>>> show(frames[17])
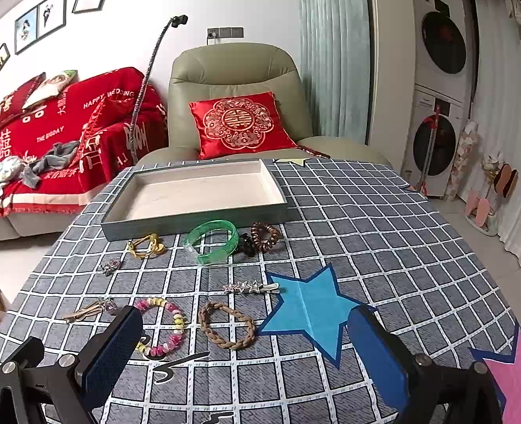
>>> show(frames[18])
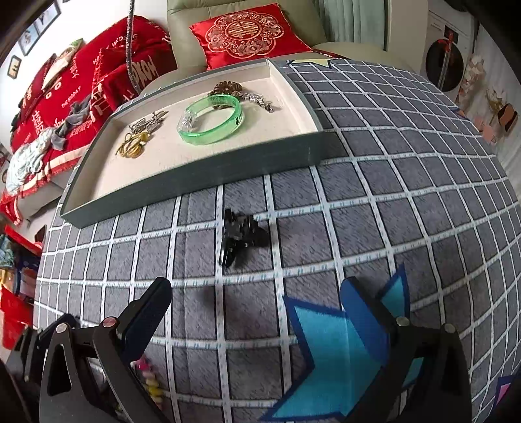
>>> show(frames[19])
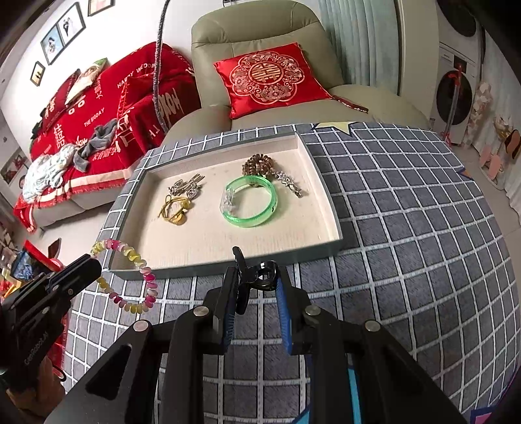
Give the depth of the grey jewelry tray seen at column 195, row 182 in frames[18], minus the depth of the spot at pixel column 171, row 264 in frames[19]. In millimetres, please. -84
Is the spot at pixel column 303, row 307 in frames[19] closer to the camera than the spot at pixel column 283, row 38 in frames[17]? Yes
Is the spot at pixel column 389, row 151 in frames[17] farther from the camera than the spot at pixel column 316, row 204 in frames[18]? Yes
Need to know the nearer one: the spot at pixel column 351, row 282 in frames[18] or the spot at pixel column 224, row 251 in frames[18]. spot at pixel column 351, row 282 in frames[18]
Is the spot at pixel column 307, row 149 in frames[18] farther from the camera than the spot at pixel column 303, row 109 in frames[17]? No
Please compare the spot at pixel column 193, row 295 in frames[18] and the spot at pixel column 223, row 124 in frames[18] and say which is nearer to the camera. spot at pixel column 193, row 295 in frames[18]
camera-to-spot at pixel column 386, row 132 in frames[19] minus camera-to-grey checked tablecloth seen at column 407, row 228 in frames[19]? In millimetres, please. 124
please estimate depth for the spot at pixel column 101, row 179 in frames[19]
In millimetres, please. 879
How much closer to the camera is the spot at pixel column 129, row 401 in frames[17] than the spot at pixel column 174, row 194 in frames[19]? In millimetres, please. 174
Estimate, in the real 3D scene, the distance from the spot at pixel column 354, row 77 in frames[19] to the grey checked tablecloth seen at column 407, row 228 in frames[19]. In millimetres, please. 1072
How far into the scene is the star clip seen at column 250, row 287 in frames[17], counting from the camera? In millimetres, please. 258
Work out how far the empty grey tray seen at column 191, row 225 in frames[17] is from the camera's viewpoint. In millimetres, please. 346
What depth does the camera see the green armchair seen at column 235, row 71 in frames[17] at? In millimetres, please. 1177
